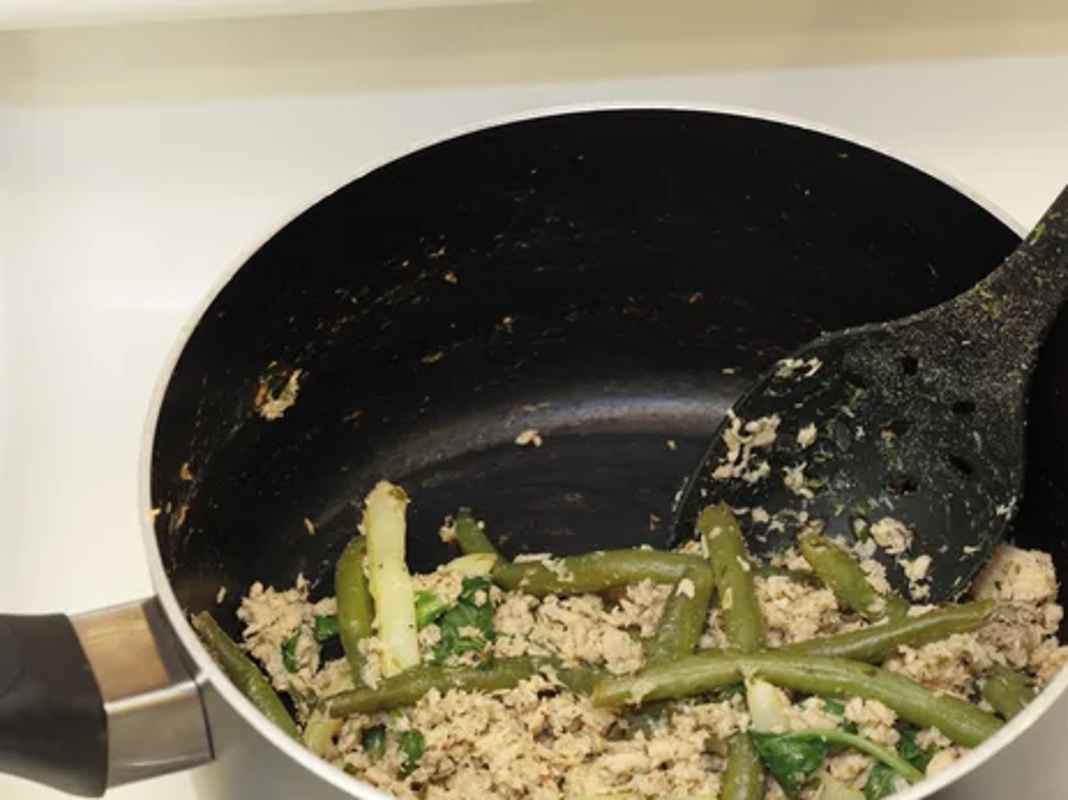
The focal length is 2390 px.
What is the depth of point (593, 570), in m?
0.539
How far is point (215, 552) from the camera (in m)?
0.518
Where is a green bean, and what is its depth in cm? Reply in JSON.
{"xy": [806, 681], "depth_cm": 49.7}
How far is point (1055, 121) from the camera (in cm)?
59.4
